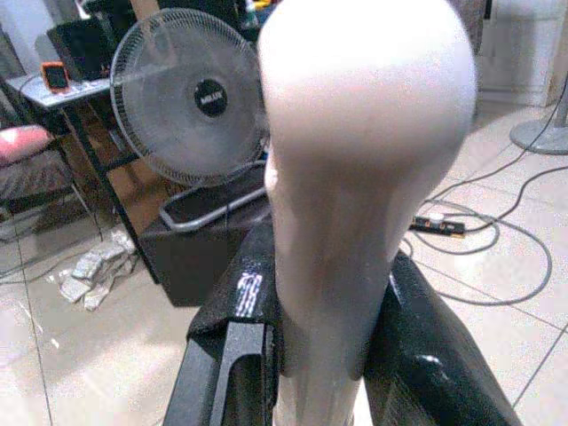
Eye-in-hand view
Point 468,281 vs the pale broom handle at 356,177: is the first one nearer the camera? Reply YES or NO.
NO

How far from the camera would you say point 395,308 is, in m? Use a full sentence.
Relative to the camera, point 395,308 sits at a depth of 0.063 m.

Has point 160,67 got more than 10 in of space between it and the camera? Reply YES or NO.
YES

